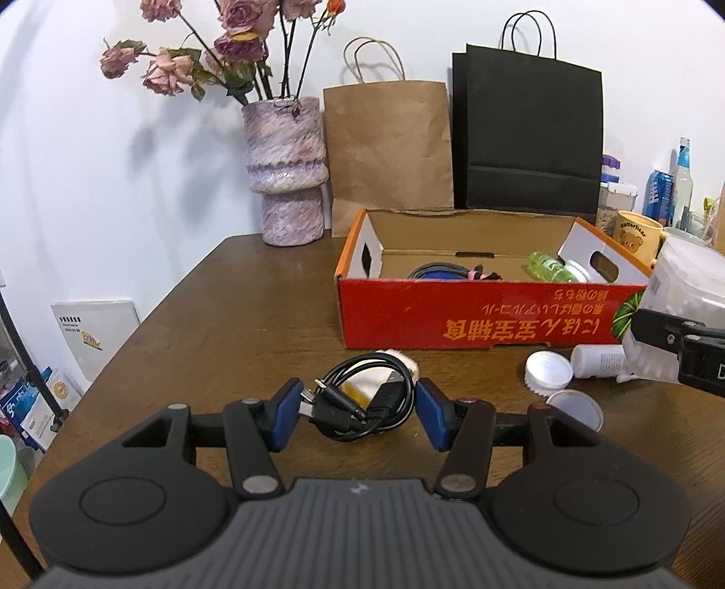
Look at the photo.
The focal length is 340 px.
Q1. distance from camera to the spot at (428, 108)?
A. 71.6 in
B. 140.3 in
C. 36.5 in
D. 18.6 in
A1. D. 18.6 in

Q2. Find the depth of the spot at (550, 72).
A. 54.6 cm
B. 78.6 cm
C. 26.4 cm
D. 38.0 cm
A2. D. 38.0 cm

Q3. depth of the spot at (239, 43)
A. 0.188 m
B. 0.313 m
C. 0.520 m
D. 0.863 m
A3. B. 0.313 m

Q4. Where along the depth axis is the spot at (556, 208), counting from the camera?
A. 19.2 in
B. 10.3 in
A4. A. 19.2 in

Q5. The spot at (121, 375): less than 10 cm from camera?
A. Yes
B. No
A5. B. No

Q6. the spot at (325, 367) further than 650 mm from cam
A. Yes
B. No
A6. B. No

